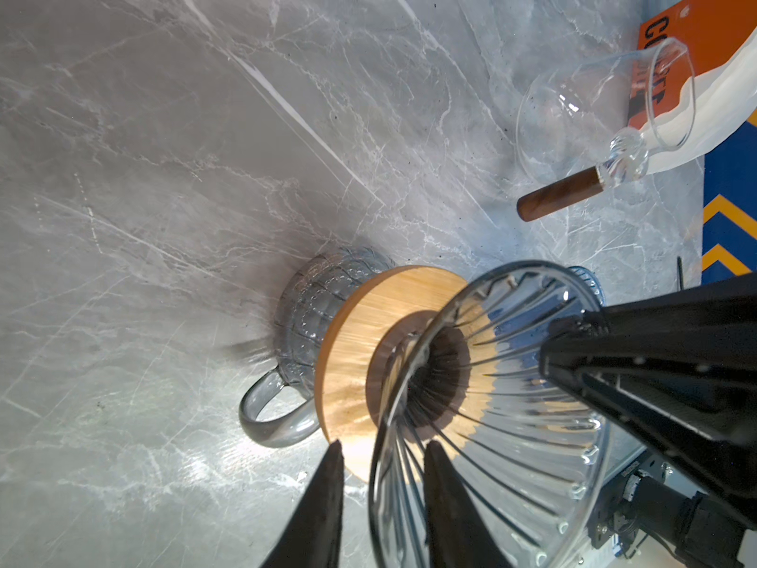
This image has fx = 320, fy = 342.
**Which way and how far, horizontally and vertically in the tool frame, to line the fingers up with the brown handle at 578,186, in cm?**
It's 15.5 centimetres right and 3.6 centimetres up.

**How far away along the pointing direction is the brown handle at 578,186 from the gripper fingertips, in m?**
0.191 metres ahead.

